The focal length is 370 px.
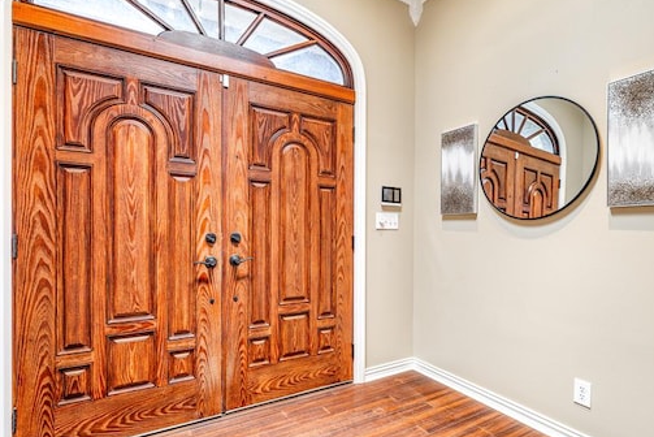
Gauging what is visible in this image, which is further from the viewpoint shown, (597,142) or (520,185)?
(520,185)

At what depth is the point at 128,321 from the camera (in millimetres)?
2019

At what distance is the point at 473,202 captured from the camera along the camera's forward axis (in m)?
2.43

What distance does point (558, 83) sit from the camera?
6.48 ft

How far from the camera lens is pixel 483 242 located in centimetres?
239

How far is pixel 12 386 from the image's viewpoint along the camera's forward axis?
1.78m

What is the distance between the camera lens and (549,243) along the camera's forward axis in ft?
6.55

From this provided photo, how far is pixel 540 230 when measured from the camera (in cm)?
204

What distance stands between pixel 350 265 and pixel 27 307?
1786 millimetres

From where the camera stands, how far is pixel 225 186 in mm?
2256

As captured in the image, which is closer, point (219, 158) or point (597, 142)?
point (597, 142)

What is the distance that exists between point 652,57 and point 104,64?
2.62 m

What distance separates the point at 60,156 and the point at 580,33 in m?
2.70

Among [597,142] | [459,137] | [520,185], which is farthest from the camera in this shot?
[459,137]

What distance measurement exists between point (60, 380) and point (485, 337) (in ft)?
7.82

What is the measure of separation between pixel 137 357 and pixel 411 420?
1.57 metres

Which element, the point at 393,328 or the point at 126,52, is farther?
the point at 393,328

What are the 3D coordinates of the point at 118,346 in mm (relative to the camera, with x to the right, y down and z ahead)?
(-1081, 674, 2005)

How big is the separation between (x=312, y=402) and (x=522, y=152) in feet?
6.67

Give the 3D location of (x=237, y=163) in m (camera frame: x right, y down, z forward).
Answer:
(-0.53, -0.33, 2.29)

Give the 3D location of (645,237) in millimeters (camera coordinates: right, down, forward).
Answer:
(1450, 86, 1589)

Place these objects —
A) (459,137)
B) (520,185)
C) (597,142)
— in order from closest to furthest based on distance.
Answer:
(597,142), (520,185), (459,137)

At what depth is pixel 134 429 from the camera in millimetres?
2020
